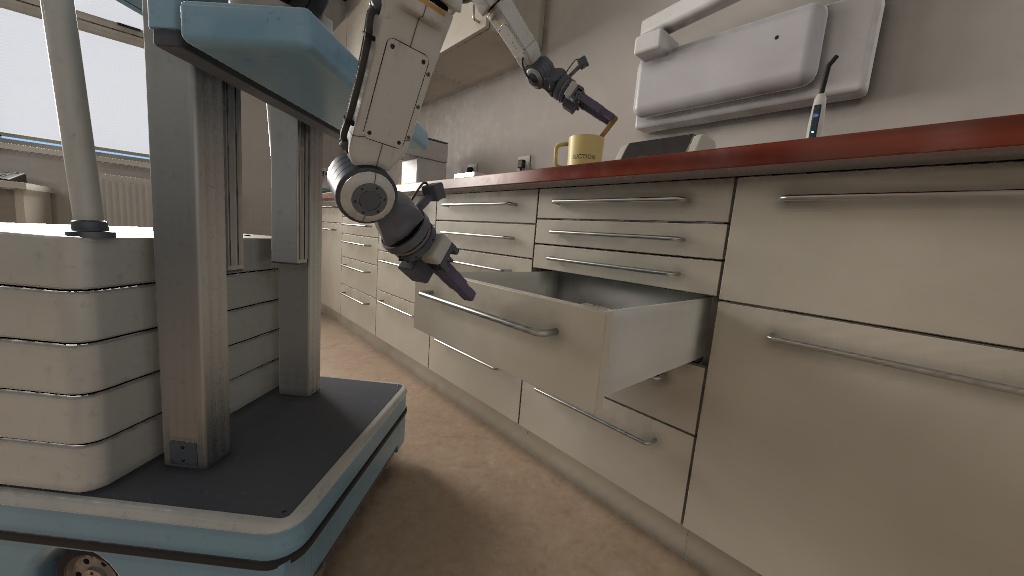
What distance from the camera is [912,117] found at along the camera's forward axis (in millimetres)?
849

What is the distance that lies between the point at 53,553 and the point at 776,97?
176.5cm

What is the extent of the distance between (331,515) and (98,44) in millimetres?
3961

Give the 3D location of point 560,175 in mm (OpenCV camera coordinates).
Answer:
(118, -274, 900)

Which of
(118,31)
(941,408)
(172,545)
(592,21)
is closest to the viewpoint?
(941,408)

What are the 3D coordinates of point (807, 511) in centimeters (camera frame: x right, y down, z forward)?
(49.1, 37.1, 61.3)

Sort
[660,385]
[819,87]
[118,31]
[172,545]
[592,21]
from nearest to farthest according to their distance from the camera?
[172,545]
[660,385]
[819,87]
[592,21]
[118,31]

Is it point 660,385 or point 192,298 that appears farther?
point 660,385

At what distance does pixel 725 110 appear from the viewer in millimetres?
1072

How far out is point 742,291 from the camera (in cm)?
67.4

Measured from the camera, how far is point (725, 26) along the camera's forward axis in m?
1.13

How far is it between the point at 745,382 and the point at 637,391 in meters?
0.22

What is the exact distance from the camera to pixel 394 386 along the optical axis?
3.464ft

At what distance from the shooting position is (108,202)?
2610mm

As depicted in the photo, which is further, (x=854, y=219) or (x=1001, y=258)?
(x=854, y=219)

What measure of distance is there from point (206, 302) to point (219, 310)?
3.2 cm

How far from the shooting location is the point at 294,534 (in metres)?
0.57

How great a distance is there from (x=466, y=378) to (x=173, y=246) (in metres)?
0.92

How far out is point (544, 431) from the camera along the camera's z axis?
1053mm

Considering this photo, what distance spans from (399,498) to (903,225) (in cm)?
111.4

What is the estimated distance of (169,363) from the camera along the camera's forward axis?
0.62m

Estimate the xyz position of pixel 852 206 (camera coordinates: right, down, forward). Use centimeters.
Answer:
(51.7, -12.4, 56.2)

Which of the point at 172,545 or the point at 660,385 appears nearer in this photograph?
the point at 172,545
